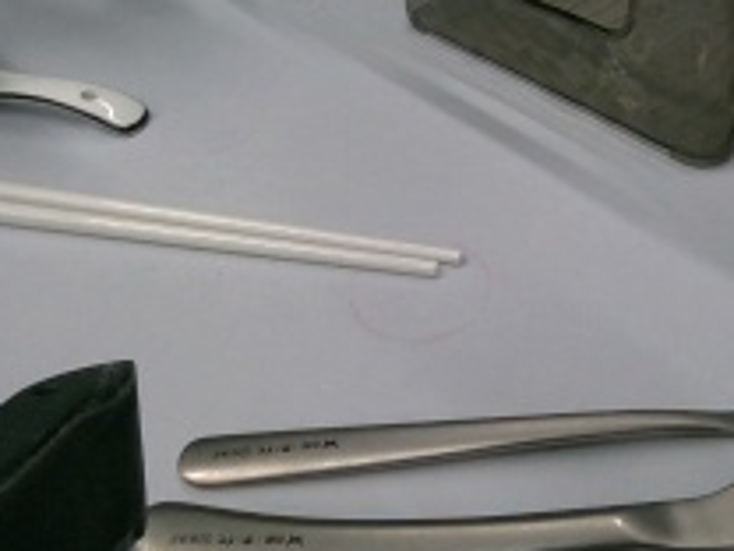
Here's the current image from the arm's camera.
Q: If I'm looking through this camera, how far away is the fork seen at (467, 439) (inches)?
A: 6.8
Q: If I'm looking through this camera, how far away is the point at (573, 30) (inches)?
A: 9.5
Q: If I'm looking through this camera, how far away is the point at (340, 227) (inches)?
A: 9.3
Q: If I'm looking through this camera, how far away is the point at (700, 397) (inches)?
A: 6.8
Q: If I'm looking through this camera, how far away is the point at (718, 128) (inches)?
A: 8.6
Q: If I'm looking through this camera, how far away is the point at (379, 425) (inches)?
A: 7.1
